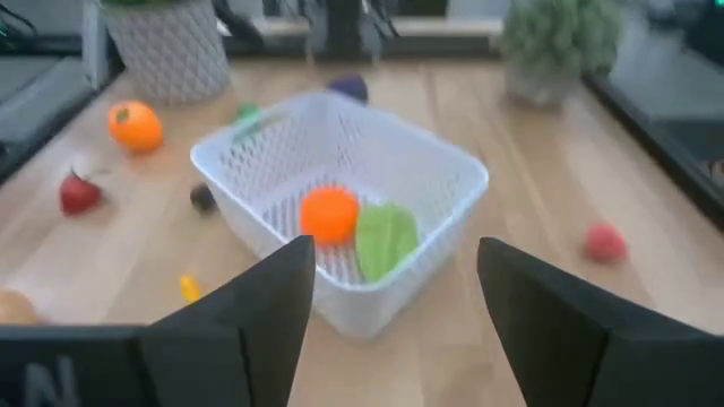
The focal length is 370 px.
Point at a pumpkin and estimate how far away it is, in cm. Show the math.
Pixel: (134, 122)
Endpoints: (135, 101), (135, 152)
Apparent size = 152 - 101 = 51 px
Real size ≈ 5.8 cm
Distance from the camera = focal length · real size / apparent size = 370 · 5.8 / 51 = 42.1 cm
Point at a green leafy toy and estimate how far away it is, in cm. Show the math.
Pixel: (386, 239)
Endpoints: (357, 245), (416, 238)
Apparent size = √((416 - 357)² + (245 - 238)²) = 59 px
Real size ≈ 4.7 cm
Distance from the camera = focal length · real size / apparent size = 370 · 4.7 / 59 = 29.5 cm
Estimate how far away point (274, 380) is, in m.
0.075
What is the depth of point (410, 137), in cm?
30.3
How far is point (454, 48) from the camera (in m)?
0.609
